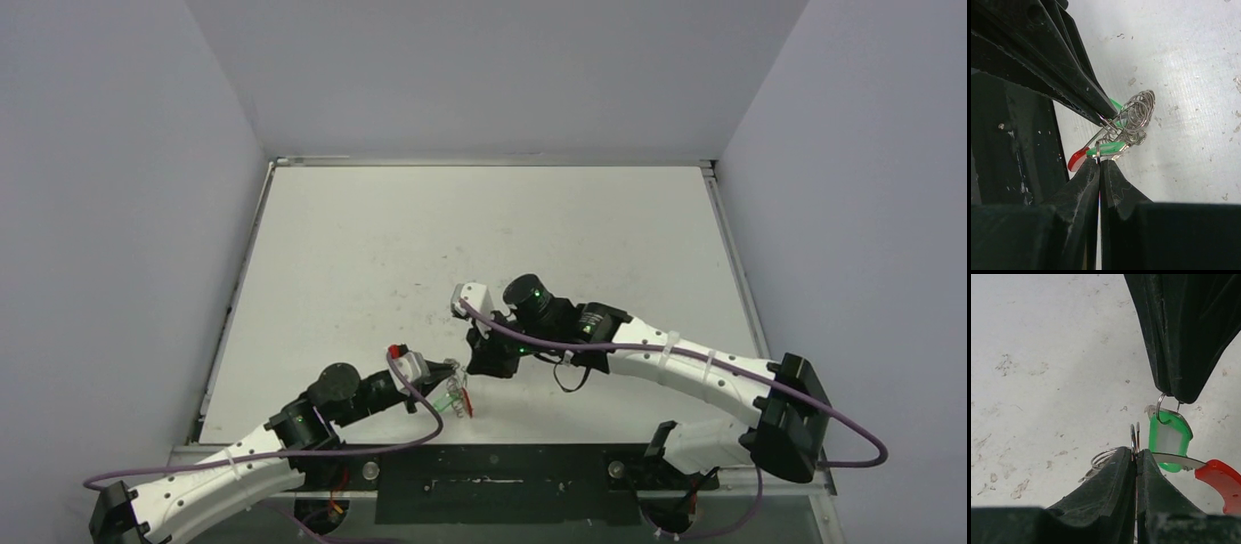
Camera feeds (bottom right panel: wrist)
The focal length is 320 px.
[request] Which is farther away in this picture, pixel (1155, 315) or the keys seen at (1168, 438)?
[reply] Looks like the keys seen at (1168, 438).
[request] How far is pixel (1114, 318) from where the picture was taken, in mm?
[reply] Pixel (1114, 318) sits about 424 millimeters away.
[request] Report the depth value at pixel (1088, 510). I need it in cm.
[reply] It's 7.6 centimeters away.
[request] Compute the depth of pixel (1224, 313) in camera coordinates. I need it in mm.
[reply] Its depth is about 117 millimeters.
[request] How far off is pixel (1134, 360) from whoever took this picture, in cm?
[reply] I'd say 37.3 centimeters.
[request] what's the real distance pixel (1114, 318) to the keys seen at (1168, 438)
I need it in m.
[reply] Approximately 0.307 meters.
